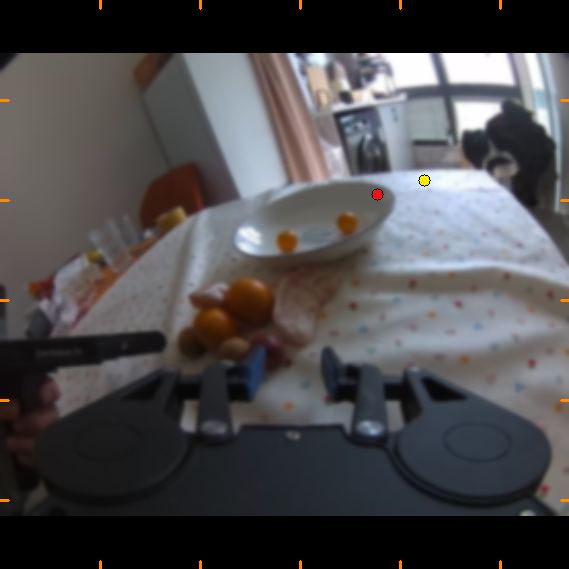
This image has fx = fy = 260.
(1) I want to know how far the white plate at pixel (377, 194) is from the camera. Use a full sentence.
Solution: The scene depth at the white plate at pixel (377, 194) is 0.313 m.
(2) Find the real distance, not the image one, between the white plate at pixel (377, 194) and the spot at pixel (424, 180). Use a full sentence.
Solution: The distance from the white plate at pixel (377, 194) to the spot at pixel (424, 180) is 0.164 m.
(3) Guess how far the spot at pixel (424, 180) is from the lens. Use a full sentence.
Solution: The photo places the spot at pixel (424, 180) at a depth of 0.396 m.
